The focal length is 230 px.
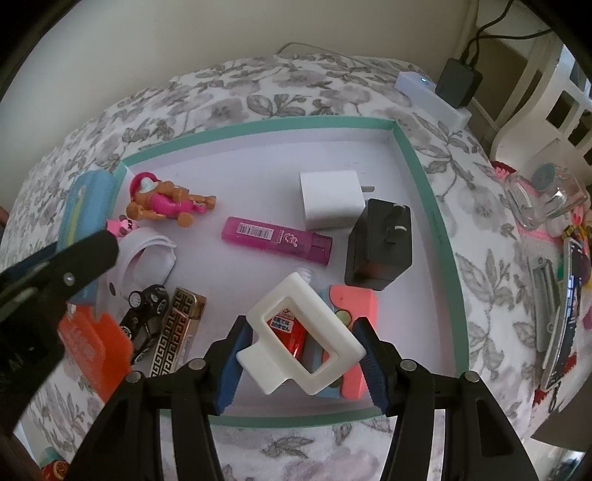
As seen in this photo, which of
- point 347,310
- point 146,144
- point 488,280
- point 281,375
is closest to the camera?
point 281,375

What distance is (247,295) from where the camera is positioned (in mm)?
154

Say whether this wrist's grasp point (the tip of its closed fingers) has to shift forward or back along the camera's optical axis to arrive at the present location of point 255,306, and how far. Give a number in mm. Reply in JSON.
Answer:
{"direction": "back", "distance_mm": 25}

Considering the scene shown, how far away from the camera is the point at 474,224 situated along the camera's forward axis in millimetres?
170

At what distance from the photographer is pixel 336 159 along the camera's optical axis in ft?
0.622

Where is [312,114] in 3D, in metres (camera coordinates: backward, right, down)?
(-0.216, 0.014, -0.163)

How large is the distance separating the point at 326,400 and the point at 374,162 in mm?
199

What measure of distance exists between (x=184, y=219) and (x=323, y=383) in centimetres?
13.7

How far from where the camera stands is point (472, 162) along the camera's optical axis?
0.197 meters

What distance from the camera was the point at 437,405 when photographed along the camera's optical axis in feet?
0.195

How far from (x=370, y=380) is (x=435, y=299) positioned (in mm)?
100

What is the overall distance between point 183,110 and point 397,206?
0.305 meters

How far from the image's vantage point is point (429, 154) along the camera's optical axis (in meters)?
0.197

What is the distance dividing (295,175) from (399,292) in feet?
0.409

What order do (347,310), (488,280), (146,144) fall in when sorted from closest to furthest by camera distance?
(347,310)
(488,280)
(146,144)

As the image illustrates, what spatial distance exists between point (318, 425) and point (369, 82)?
1.271 feet

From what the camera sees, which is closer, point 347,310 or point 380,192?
point 347,310

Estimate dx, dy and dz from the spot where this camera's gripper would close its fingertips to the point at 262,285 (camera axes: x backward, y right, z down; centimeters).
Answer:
(-2.6, -2.7, -1.9)

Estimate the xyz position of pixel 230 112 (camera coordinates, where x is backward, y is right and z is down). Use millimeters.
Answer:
(-222, -83, -178)

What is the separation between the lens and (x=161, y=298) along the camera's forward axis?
134 millimetres

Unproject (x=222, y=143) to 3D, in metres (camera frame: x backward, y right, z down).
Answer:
(-0.188, -0.074, -0.112)

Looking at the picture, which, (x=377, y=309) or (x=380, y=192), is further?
(x=380, y=192)

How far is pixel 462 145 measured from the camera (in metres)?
0.206

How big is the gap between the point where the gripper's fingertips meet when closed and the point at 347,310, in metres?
0.028

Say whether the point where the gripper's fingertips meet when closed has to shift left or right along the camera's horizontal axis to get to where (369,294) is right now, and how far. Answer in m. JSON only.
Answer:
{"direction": "right", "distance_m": 0.040}

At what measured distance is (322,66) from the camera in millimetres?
262

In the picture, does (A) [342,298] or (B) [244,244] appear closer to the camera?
(A) [342,298]
